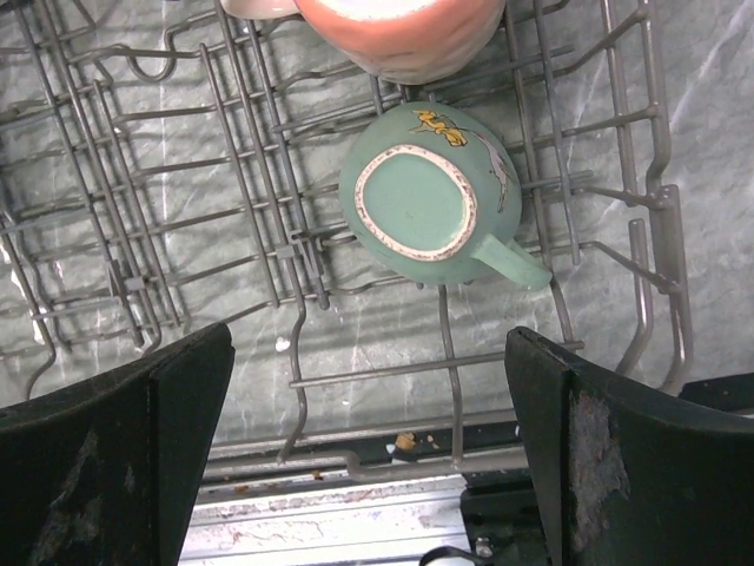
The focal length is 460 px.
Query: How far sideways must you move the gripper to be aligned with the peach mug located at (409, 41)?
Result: right 1.1 cm
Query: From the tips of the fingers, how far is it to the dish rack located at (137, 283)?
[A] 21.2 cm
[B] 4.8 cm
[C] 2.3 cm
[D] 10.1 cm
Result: A
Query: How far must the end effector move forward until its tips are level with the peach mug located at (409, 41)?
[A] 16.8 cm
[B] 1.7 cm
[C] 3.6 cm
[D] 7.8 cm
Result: D
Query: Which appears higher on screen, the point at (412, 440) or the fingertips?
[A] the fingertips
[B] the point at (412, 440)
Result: A
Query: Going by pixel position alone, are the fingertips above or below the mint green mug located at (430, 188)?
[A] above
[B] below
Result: B
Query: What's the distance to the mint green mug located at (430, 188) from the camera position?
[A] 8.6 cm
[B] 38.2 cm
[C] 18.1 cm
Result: C
